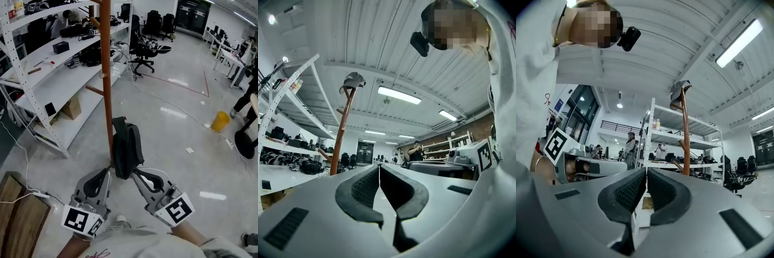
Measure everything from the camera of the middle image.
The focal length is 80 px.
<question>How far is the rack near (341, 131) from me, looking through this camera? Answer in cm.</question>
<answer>Approximately 31.4 centimeters.</answer>
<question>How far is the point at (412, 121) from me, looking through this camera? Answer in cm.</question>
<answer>Approximately 385.2 centimeters.</answer>
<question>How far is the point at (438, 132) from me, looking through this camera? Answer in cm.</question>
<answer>Approximately 454.2 centimeters.</answer>
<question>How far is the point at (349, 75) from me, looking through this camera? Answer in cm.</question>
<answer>Approximately 43.6 centimeters.</answer>
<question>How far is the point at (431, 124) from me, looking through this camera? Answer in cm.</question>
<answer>Approximately 408.0 centimeters.</answer>
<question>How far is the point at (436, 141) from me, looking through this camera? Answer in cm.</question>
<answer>Approximately 453.1 centimeters.</answer>
